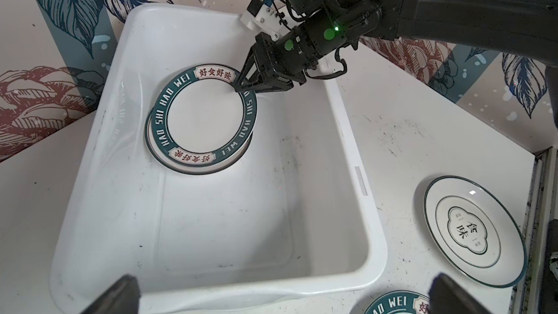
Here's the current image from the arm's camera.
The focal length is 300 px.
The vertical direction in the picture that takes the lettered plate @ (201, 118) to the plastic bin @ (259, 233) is down.
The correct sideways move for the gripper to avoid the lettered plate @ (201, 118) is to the right.
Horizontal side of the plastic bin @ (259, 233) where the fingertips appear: right
